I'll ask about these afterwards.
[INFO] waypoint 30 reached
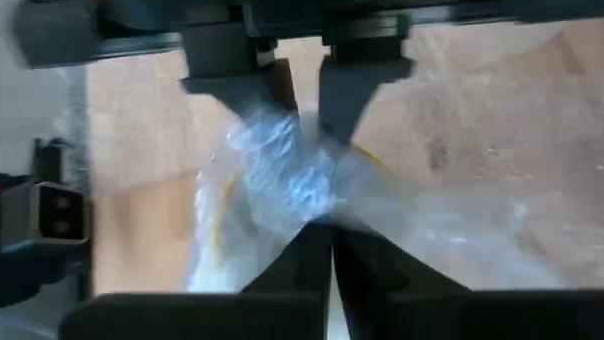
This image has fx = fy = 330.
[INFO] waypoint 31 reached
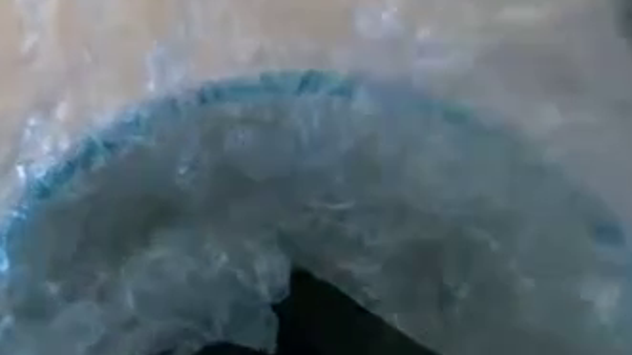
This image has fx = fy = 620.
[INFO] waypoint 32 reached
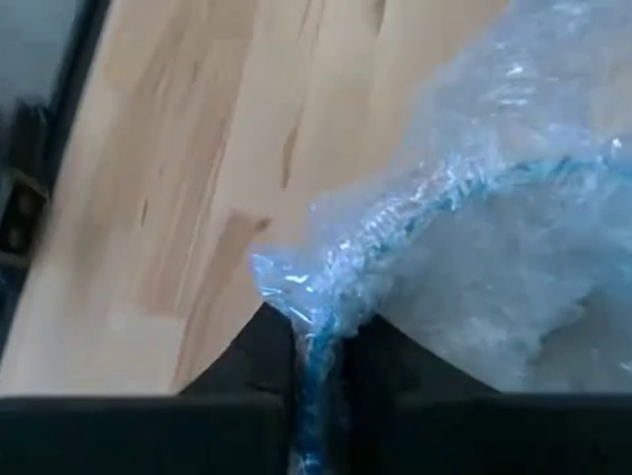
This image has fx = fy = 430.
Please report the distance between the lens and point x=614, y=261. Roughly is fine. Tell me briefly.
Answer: 12cm from the camera.
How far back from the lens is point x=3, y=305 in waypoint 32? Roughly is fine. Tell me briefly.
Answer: About 24cm.
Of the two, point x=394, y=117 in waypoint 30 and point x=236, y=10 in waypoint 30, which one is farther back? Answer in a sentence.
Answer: Point x=394, y=117 in waypoint 30 is further.
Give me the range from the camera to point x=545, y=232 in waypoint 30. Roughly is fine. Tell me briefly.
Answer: Roughly 22cm.
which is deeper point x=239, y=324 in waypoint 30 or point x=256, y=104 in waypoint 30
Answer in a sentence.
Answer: Point x=256, y=104 in waypoint 30 is deeper.
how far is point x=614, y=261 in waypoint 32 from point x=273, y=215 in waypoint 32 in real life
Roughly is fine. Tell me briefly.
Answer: About 21cm, straight-line.
